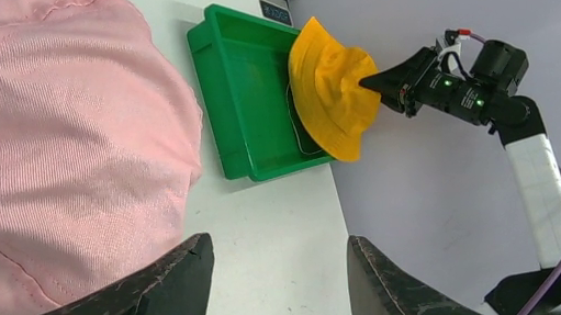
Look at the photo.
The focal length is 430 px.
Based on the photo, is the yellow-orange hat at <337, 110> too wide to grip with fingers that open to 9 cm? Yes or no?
Yes
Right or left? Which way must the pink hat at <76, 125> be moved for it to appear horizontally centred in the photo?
Right
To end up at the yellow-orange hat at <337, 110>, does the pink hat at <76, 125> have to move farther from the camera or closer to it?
Farther
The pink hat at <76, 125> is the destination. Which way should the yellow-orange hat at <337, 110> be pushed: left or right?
Left
